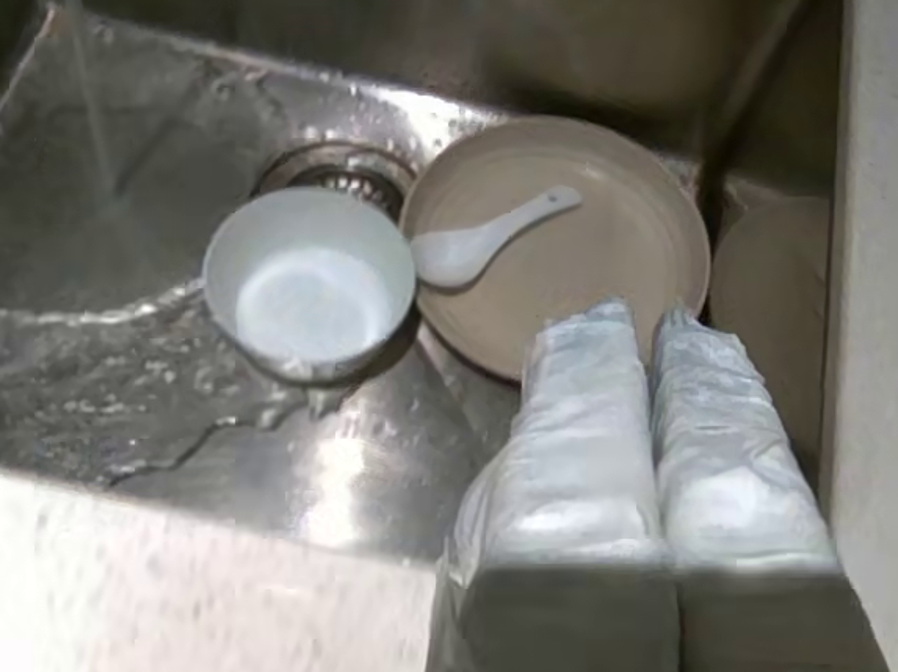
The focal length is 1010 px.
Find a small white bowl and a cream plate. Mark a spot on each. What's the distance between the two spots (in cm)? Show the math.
Small white bowl: pixel (309, 281), depth ≈ 63.2 cm
Cream plate: pixel (615, 248), depth ≈ 67.9 cm
Gap in the image plane ≈ 19.7 cm
Depth gap = 67.9 - 63.2 = 4.7 cm
Straight-line distance = √(gap in the image plane² + depth gap²) = √(19.7² + 4.7²) = 20.3 cm
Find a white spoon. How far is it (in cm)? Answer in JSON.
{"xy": [488, 238], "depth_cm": 66.4}
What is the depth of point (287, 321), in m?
0.619
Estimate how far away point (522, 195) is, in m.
0.686
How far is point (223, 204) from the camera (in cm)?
66.3
